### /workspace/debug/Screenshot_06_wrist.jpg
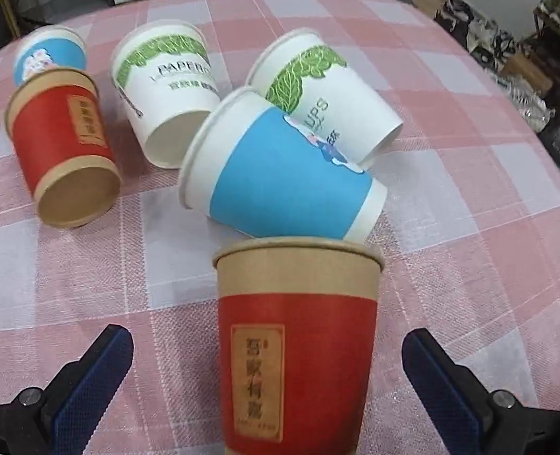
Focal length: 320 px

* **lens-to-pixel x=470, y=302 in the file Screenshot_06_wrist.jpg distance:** 17.6cm
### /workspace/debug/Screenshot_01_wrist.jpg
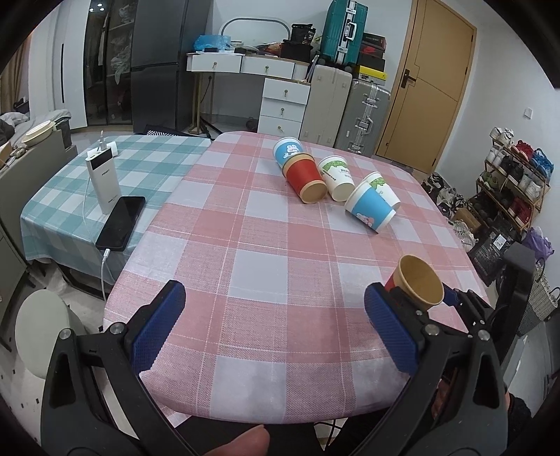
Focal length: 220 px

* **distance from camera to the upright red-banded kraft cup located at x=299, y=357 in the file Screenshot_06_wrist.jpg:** 9.6cm
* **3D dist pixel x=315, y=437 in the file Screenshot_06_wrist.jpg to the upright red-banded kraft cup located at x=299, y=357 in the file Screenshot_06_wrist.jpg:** 2.9cm
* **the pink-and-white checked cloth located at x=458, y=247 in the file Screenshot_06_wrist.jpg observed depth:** 19.4cm
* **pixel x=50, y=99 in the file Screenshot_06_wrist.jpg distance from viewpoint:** 14.3cm
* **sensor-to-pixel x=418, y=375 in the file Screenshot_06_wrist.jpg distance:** 9.6cm
